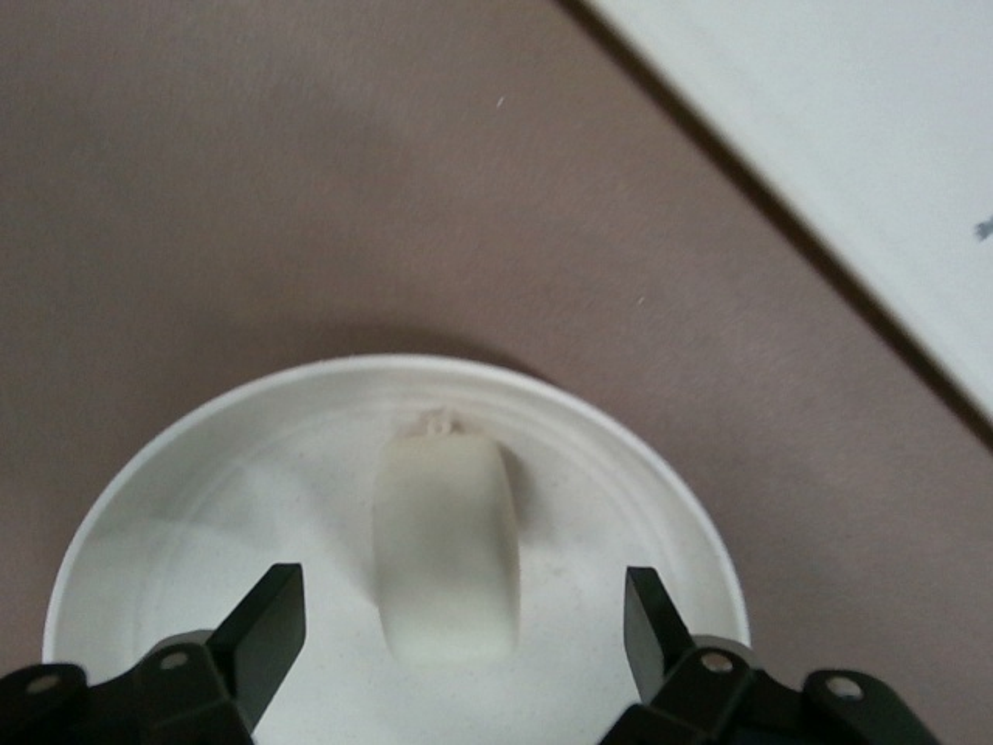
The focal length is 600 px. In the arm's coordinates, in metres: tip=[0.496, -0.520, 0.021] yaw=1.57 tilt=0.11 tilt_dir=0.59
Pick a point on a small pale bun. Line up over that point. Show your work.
Small pale bun: pixel (444, 545)
Going straight down, the gripper lands at: (463, 603)
Gap right in the image: about -0.004 m
Gap up in the image: about 0.017 m
Image right, in the arm's axes = (cos(yaw), sin(yaw)) = (cos(1.57), sin(1.57)) = (0.001, 1.000)
Image up, in the arm's axes = (-sin(yaw), cos(yaw)) = (-1.000, 0.001)
Move = gap right * image right + gap up * image up = -0.004 * (0.001, 1.000) + 0.017 * (-1.000, 0.001) = (-0.017, -0.004) m
New position = tip + move = (0.496, -0.520) + (-0.017, -0.004) = (0.479, -0.524) m
Length of the move = sqrt((-0.017)^2 + (-0.004)^2) = 0.017 m
Already lined up (within 0.02 m)? 0.017 < 0.02, so yes
